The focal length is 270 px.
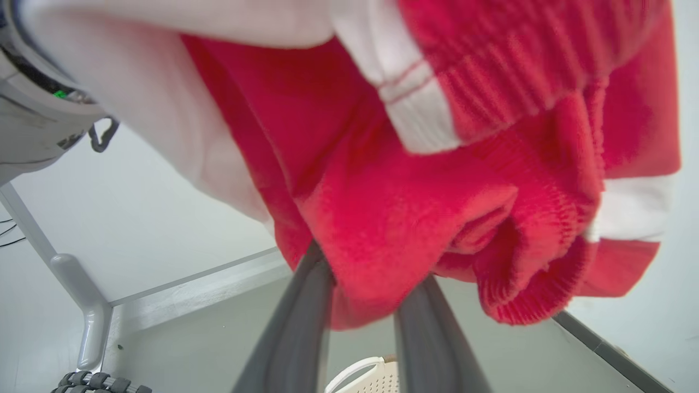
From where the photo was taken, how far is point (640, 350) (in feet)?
1.677

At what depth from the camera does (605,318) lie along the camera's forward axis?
561 millimetres

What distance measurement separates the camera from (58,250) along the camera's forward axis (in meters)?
0.587

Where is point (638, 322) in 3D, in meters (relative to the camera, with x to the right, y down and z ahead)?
(0.582, 0.254, 0.509)

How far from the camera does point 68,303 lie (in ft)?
1.993

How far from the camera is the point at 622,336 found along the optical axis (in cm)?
53.7

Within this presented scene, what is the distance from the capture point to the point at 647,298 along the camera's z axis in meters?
0.490

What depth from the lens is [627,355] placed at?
0.537 meters

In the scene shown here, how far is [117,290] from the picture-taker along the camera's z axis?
2.175ft

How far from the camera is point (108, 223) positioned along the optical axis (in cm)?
60.6
